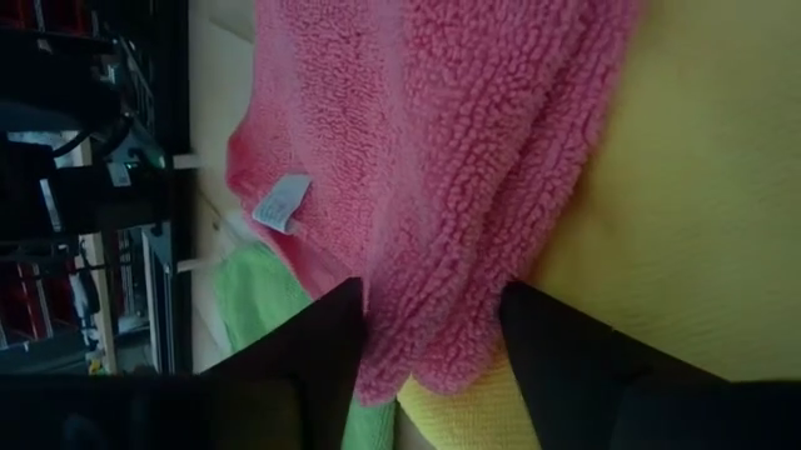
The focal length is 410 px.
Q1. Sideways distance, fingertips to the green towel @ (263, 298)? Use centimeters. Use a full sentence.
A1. Relative to the jaws, the side-to-side position of the green towel @ (263, 298) is 10.5 cm left.

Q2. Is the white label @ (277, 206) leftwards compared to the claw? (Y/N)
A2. Y

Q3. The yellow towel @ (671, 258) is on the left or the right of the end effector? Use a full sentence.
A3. Measured against the claw, the yellow towel @ (671, 258) lies right.

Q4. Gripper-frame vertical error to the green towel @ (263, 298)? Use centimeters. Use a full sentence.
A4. The gripper's vertical error to the green towel @ (263, 298), expressed in its own frame, is 8.1 cm down.

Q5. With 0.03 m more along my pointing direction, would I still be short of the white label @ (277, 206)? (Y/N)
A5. Y

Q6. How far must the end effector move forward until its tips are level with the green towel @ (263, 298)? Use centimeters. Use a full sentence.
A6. Along where the gripper points, the separation between its tips and the green towel @ (263, 298) is 14.4 cm.

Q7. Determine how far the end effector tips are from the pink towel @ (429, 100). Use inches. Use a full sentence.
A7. The separation between the fingertips and the pink towel @ (429, 100) measures 2.0 in.

